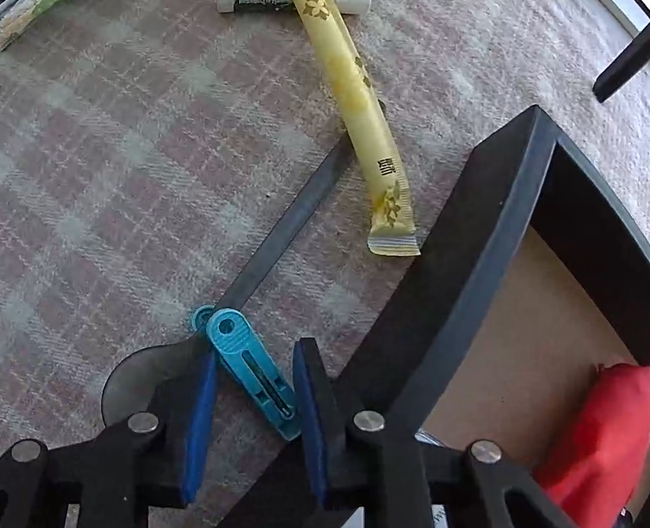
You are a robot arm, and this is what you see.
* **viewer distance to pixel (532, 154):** 4.6 in
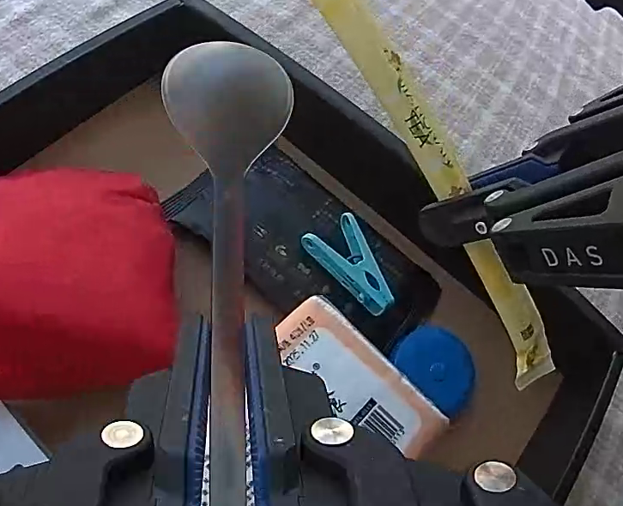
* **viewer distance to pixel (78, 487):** 2.4 in
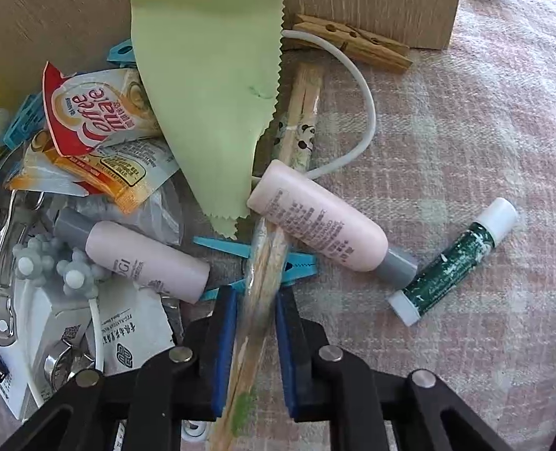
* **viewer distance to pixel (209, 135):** 4.6 in
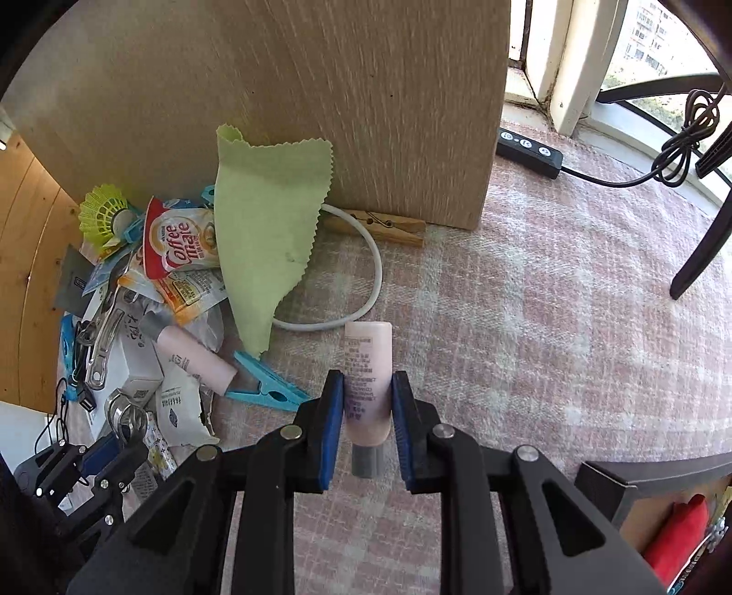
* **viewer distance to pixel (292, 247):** 5.9 in
